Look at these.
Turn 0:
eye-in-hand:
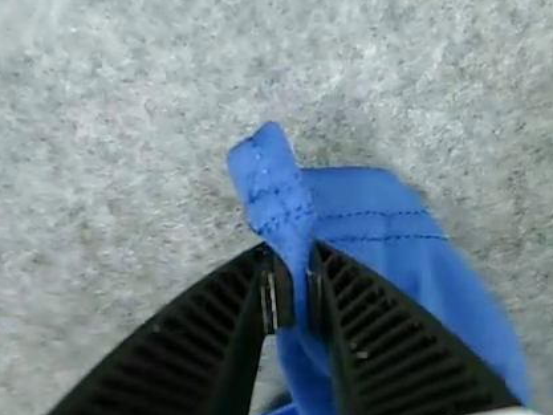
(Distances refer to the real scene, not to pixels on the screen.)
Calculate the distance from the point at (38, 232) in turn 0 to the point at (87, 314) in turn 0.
About 2.9 centimetres
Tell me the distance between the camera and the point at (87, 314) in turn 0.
About 19.6 centimetres
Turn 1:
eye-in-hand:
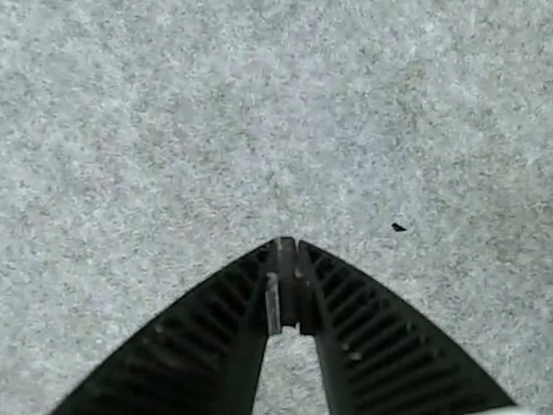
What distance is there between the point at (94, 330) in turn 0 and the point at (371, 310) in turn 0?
About 11.9 centimetres
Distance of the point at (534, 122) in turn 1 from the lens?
About 24.4 centimetres
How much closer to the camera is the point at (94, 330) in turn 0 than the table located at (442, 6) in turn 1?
4.2 centimetres
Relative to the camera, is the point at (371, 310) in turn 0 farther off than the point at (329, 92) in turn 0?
No
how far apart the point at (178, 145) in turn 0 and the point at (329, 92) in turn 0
About 4.7 centimetres
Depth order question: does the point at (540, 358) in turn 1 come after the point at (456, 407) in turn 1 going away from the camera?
Yes
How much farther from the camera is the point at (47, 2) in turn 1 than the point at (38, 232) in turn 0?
6.8 centimetres
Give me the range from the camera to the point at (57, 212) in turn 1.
About 27.4 centimetres
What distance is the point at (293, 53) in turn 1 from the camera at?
About 24.8 centimetres
